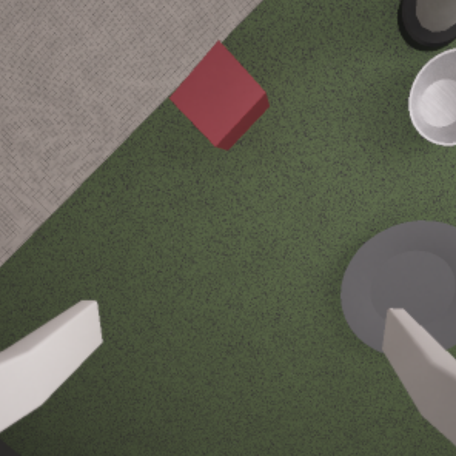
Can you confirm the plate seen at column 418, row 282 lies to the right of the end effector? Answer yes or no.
Yes
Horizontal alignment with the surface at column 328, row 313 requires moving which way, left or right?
Right
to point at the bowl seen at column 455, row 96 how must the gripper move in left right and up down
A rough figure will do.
Right: 26 cm, up: 15 cm
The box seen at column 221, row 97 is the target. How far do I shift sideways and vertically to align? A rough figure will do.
Left: 5 cm, up: 14 cm
